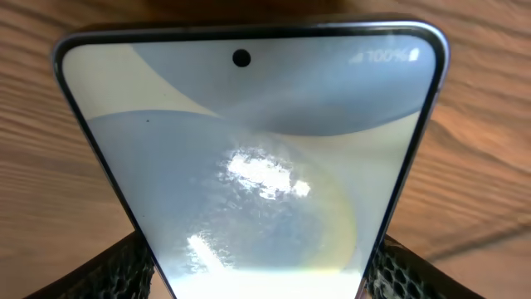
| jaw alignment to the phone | 2 millimeters left, 51 millimeters up. |
